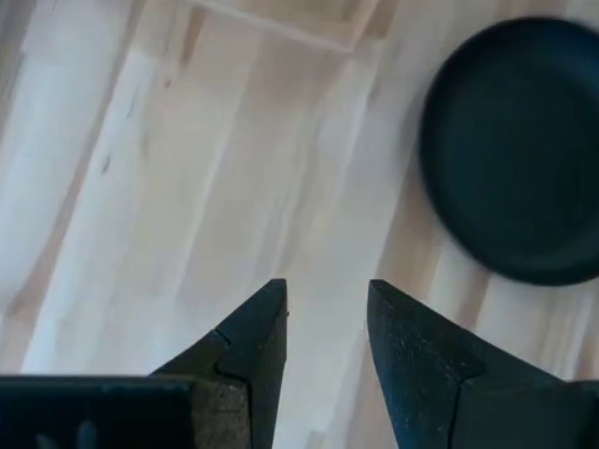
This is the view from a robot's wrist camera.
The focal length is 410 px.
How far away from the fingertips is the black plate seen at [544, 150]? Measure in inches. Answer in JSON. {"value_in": 11.2}
